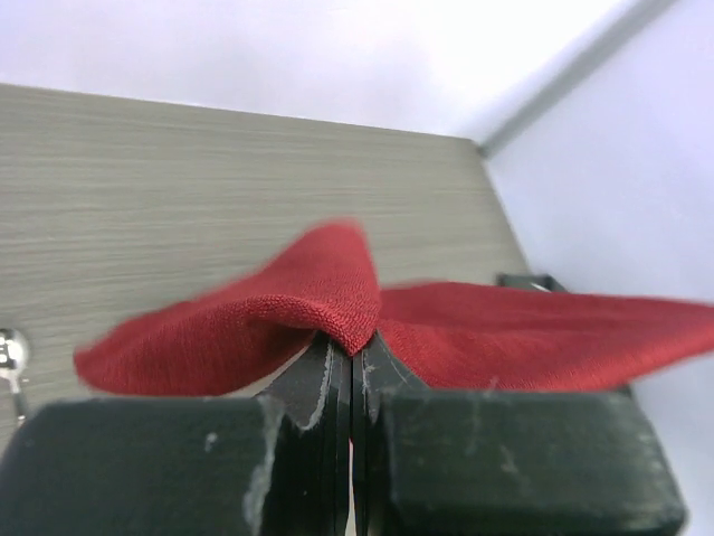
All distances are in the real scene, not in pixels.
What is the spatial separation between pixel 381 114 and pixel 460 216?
252 mm

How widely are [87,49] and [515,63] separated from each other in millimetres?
688

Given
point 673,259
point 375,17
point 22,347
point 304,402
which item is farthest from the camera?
point 673,259

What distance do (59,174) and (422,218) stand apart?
1.864 feet

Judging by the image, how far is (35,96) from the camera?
564 millimetres

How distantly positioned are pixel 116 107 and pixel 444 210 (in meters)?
0.577

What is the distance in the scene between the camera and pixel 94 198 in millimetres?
547

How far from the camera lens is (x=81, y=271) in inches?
19.89

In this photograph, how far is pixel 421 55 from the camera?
718 mm

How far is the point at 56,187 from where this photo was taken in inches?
20.88

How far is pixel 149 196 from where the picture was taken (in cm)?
58.4

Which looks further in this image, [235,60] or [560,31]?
[560,31]

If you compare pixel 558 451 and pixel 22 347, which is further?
pixel 22 347

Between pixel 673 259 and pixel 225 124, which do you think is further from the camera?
pixel 673 259

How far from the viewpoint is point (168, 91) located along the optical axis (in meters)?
0.636

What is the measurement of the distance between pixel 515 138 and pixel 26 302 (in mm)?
932

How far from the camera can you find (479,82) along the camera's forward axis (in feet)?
2.713

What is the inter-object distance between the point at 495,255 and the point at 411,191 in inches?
8.47

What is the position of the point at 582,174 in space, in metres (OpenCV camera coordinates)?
(0.444, -0.185, 0.857)

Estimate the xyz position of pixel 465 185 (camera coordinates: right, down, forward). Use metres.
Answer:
(0.230, -0.176, 0.931)

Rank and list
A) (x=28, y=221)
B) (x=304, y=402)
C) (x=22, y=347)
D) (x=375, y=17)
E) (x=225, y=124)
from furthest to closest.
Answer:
1. (x=225, y=124)
2. (x=375, y=17)
3. (x=28, y=221)
4. (x=22, y=347)
5. (x=304, y=402)

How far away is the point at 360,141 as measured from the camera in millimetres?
829

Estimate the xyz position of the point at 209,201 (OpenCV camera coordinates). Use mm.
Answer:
(-210, -94, 623)
